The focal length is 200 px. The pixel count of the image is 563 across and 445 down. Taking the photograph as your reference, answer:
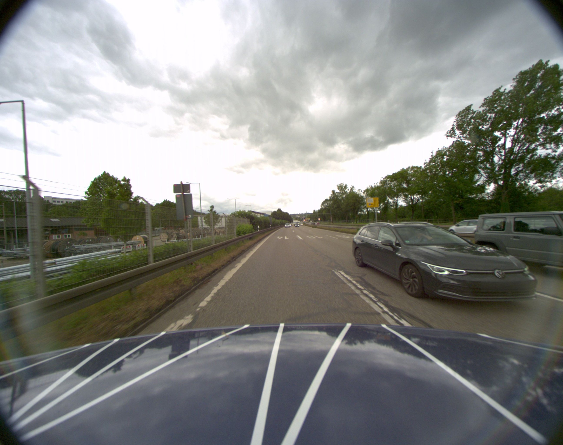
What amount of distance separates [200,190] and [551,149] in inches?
1772

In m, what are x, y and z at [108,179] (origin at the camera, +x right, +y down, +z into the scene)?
(-42.61, -11.05, 48.39)

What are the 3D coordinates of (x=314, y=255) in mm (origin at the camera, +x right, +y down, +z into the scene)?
(1550, 1487, 9680)

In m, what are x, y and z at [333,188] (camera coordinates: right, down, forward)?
(20.45, -14.38, 79.74)

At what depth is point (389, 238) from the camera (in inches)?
264

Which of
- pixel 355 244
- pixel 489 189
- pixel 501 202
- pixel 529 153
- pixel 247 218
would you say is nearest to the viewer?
pixel 355 244

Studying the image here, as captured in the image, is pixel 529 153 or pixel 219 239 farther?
pixel 529 153

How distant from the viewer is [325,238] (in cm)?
1876

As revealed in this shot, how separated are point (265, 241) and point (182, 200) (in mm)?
11160

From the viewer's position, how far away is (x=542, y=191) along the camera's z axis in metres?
26.0

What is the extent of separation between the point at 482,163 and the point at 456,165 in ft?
18.2

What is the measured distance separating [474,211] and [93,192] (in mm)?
81202

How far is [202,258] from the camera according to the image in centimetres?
656

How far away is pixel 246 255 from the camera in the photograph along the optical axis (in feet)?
33.7

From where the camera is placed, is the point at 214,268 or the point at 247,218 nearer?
the point at 214,268

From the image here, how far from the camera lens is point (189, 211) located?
22.6 feet

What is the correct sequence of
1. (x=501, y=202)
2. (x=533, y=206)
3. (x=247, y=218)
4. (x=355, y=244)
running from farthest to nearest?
(x=501, y=202) → (x=533, y=206) → (x=247, y=218) → (x=355, y=244)

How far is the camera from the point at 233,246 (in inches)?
417

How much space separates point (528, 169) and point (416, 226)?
14285 millimetres

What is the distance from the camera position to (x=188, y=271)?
18.7ft

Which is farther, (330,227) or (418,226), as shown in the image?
(330,227)

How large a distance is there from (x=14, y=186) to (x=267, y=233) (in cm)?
2397

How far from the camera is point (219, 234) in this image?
465 inches
